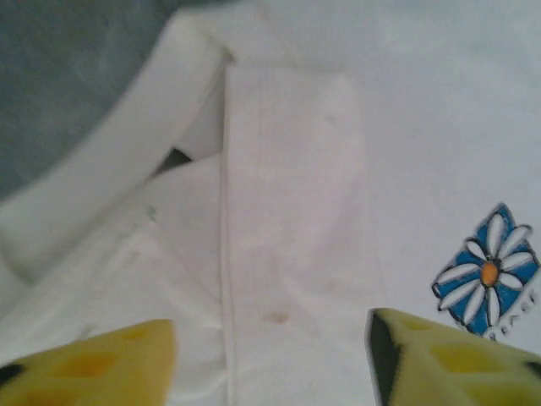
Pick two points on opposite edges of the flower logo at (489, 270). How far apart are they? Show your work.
True size: about 8.2 cm
Edge pixels: (454, 317), (525, 225)
Apparent size = sqrt((525 - 454)^2 + (317 - 225)^2) = 116 px
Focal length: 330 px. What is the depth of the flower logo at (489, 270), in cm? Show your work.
Depth = focal length * true size / apparent size = 330 * 8.2 / 116 = 23.3 cm
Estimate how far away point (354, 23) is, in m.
0.173
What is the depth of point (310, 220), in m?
0.187
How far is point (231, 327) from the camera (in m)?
0.186
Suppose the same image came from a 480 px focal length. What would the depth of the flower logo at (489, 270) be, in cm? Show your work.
Depth = focal length * true size / apparent size = 480 * 8.2 / 116 = 33.9 cm
